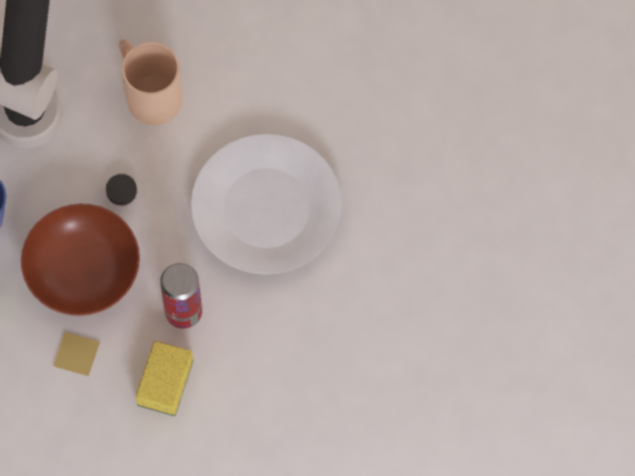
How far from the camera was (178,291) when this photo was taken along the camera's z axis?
359.7 centimetres

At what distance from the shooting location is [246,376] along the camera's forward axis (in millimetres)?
3696

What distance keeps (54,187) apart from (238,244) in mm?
278

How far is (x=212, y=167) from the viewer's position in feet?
12.417

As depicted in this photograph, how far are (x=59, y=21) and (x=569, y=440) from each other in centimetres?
96.2

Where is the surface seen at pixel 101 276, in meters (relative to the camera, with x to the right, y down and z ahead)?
(-0.303, 0.054, 3.742)

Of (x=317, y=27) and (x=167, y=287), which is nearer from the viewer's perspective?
(x=167, y=287)

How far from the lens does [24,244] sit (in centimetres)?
371.3

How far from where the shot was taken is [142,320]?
3723 millimetres

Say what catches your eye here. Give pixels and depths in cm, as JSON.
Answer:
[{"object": "cap", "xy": [121, 189], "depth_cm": 377.6}, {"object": "plate", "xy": [266, 203], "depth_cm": 378.0}]

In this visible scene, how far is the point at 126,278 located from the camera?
3724 millimetres

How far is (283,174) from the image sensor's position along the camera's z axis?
3.796 metres

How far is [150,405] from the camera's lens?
3.656 metres

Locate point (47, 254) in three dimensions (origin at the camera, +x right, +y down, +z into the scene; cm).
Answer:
(-38.1, 2.3, 374.6)

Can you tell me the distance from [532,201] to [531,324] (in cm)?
18.5

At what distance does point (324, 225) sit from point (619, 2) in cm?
55.9
